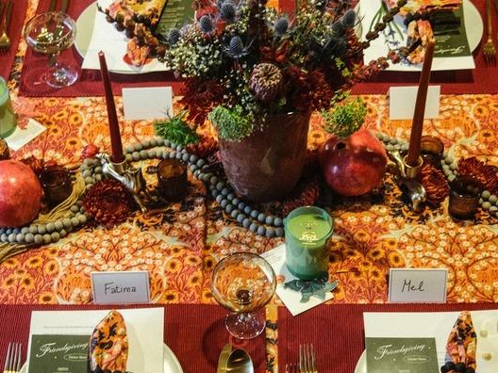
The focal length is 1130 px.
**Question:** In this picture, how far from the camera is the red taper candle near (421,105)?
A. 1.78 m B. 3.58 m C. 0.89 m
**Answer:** A

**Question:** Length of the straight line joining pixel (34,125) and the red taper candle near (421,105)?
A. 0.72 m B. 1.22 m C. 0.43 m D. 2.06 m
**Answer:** A

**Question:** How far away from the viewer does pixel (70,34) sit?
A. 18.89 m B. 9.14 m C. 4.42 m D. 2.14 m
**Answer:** D

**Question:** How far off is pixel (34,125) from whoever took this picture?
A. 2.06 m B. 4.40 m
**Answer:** A

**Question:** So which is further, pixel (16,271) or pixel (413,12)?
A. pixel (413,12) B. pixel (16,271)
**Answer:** A

